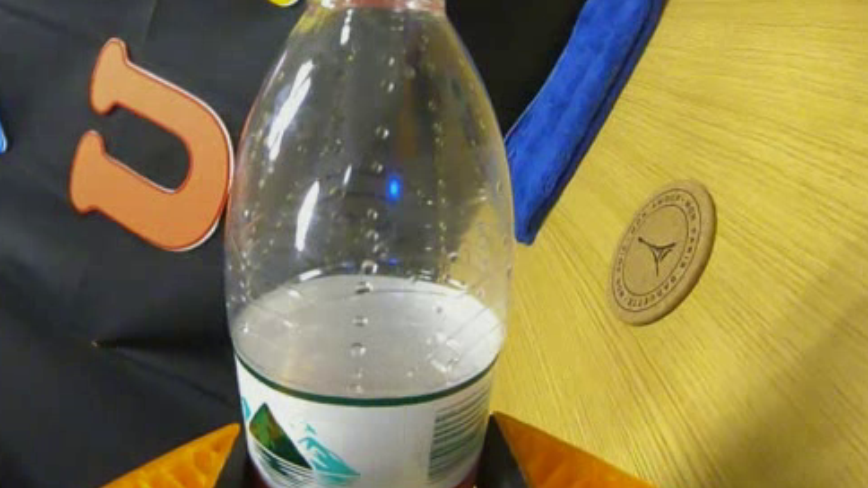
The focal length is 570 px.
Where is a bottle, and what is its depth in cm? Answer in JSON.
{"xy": [370, 182], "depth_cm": 9.5}
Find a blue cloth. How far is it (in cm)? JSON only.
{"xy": [555, 131], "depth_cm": 53.9}
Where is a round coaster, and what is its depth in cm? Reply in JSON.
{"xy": [673, 226], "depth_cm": 32.0}
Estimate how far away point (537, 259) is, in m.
0.515
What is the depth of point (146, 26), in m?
0.672
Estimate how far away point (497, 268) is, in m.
0.105
